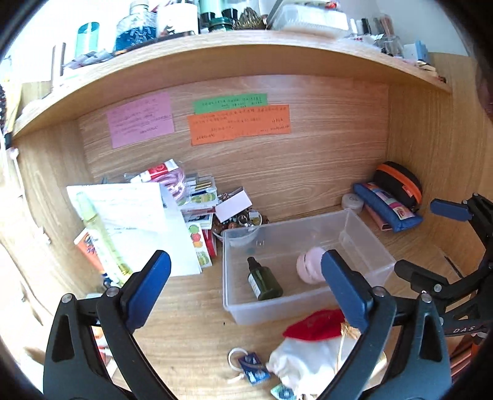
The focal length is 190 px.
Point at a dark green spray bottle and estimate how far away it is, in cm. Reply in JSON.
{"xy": [265, 282], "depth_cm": 26.8}
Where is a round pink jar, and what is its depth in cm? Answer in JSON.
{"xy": [308, 269], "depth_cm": 25.9}
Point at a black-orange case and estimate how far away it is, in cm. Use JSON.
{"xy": [397, 185], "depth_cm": 35.0}
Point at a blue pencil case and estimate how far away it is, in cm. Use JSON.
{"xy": [388, 206], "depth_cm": 34.9}
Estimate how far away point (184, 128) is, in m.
0.340
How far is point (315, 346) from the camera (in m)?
0.148
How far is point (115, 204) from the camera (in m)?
0.224
